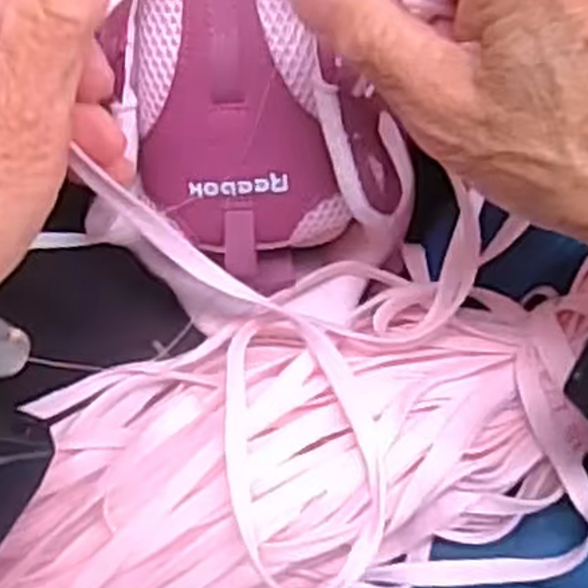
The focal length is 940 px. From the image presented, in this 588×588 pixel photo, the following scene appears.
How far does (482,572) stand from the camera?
1.142ft

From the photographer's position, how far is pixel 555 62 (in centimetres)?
22.6

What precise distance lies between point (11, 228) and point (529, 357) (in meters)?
0.178

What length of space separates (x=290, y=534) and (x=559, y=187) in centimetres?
15.7

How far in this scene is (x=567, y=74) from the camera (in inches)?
8.90

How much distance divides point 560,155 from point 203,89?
12.3cm

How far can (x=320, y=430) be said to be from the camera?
1.115 ft

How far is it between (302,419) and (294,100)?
113 mm

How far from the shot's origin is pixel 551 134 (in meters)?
0.231

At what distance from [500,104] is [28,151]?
0.117 m

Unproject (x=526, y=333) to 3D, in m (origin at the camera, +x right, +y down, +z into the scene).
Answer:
(0.079, 0.013, 0.331)

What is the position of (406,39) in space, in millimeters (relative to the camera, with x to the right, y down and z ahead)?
(29, -67, 245)

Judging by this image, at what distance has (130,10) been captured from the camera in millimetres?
298

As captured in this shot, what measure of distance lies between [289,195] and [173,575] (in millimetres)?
134

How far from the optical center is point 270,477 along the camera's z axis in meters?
0.332

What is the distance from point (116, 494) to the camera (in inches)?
12.86

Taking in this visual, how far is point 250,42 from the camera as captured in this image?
0.977 feet

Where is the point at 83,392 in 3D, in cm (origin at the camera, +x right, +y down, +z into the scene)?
(-7.6, 3.5, 34.1)
